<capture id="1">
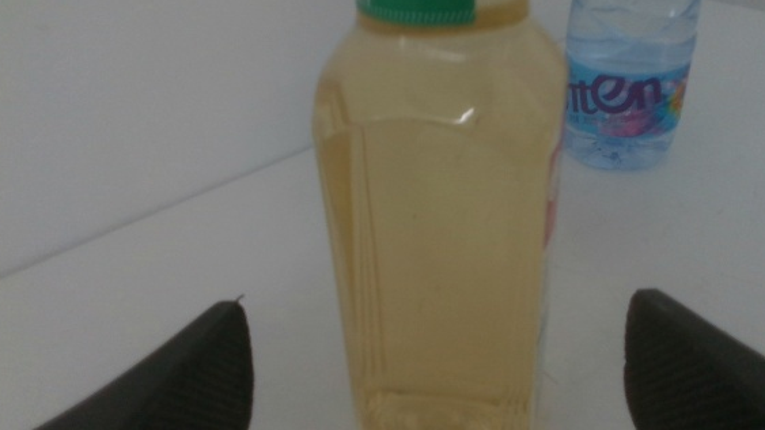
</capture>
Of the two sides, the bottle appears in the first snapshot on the right.
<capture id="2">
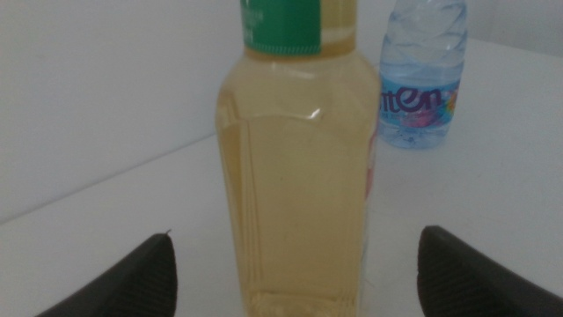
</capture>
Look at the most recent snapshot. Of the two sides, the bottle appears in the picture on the right.
